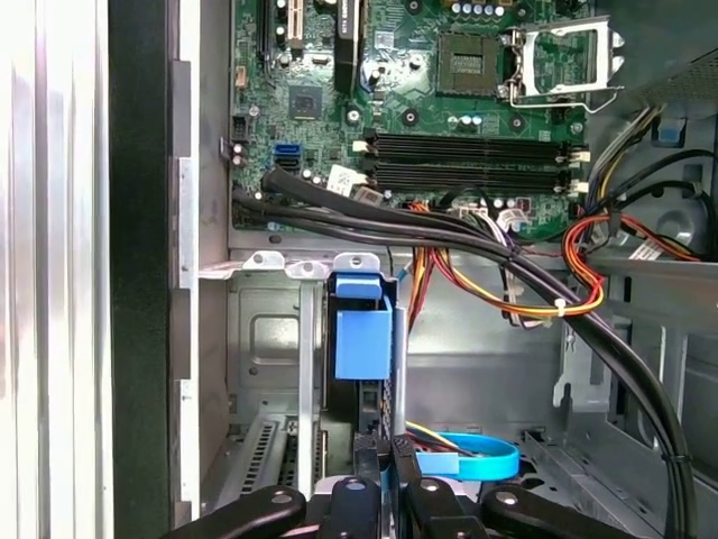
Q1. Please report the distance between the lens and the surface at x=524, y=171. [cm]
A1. About 30.3 centimetres

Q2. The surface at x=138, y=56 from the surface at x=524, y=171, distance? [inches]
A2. About 9.7 inches

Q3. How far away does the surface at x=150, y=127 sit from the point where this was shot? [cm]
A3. About 14.2 centimetres

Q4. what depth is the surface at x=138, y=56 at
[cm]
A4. About 14.0 centimetres

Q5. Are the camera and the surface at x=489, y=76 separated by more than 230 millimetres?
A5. Yes

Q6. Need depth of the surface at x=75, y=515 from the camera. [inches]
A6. About 12.8 inches

